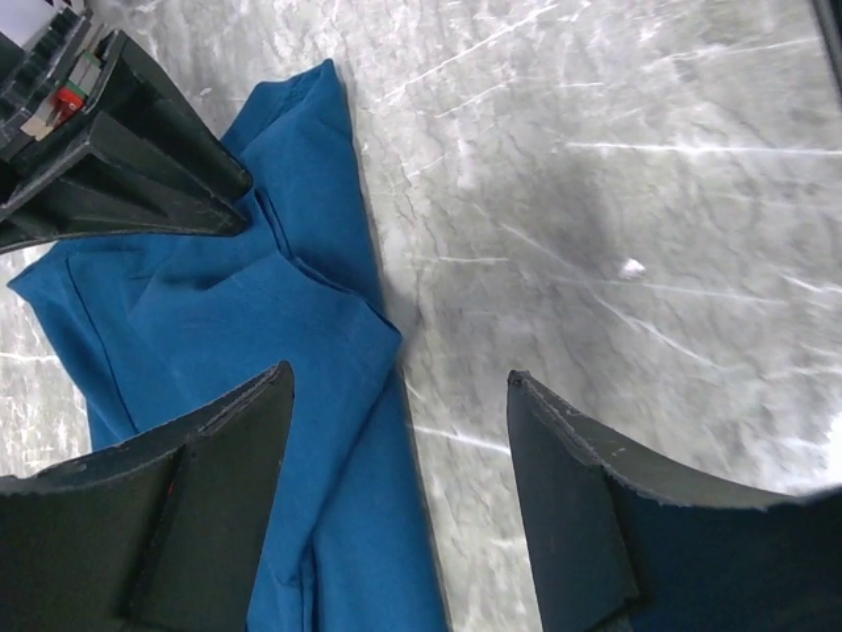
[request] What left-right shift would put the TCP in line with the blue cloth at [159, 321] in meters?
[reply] left: 0.130 meters
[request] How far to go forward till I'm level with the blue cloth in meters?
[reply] roughly 0.085 meters
